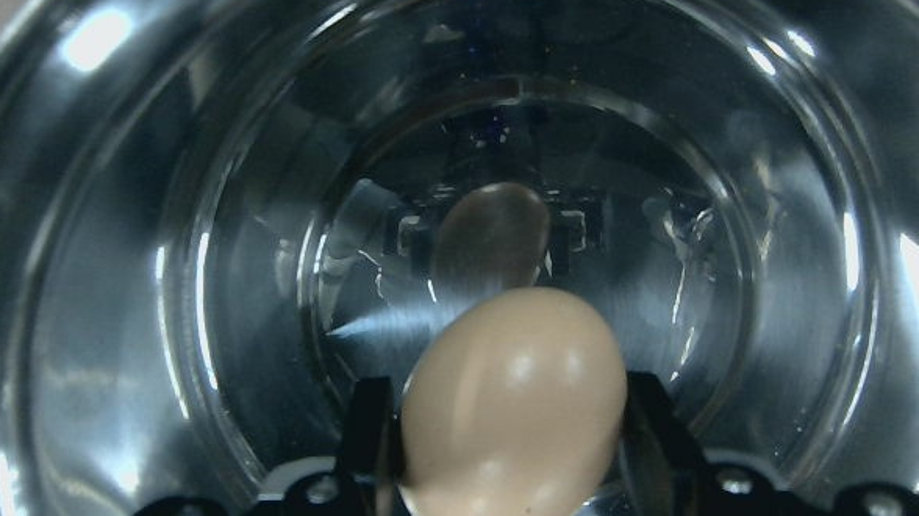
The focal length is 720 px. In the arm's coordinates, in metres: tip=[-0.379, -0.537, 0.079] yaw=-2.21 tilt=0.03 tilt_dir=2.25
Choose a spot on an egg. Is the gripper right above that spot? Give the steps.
Egg: at (511, 410)
Spot straight below the gripper: (504, 419)
Gap right in the image: about 0.000 m
Gap up in the image: about 0.017 m
Image right, in the arm's axes = (cos(yaw), sin(yaw)) = (cos(-2.21), sin(-2.21)) = (-0.597, -0.803)
Image up, in the arm's axes = (-sin(yaw), cos(yaw)) = (0.803, -0.597)
Move = gap right * image right + gap up * image up = 0.000 * (-0.597, -0.803) + 0.017 * (0.803, -0.597) = (0.014, -0.010) m
New position = tip + move = (-0.379, -0.537) + (0.014, -0.010) = (-0.365, -0.547) m
Distance to move = sqrt(0.014^2 + (-0.010)^2) = 0.017 m
Lined up (within 0.02 m)? 0.017 < 0.02, so yes
